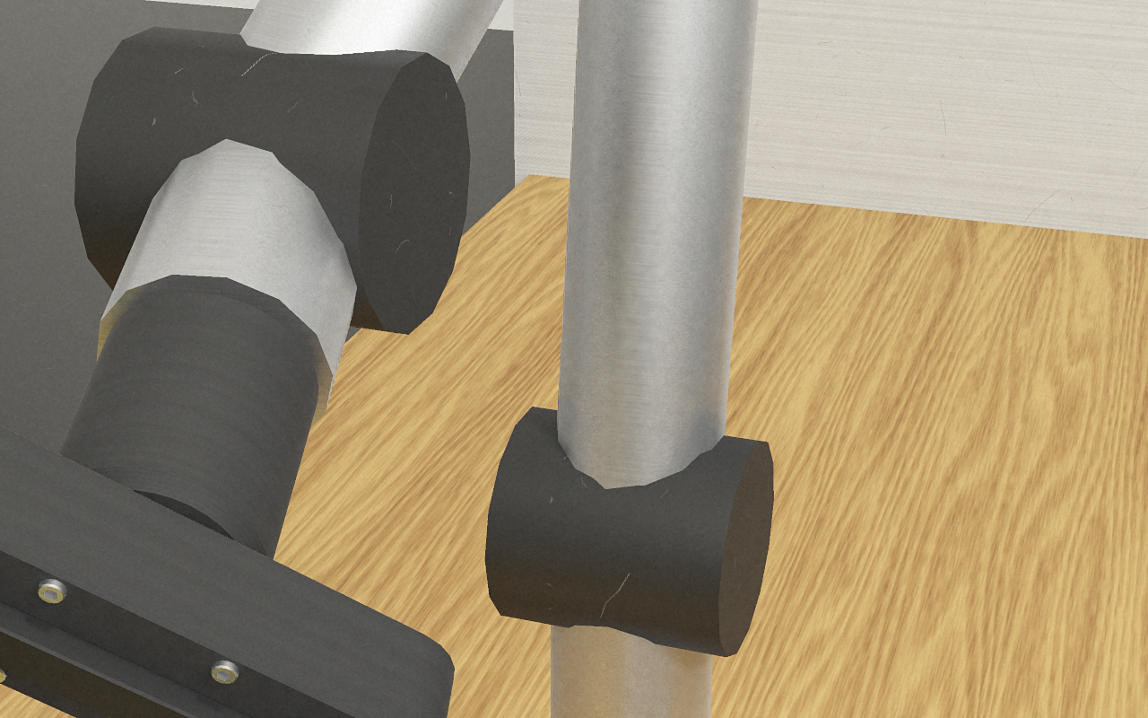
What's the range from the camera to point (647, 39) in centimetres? 53.6
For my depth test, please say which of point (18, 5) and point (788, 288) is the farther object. point (18, 5)
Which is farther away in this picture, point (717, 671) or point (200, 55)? point (717, 671)
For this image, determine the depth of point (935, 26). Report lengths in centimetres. 137.4
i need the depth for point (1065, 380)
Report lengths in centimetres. 115.9
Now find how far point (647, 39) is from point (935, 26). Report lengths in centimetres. 88.2
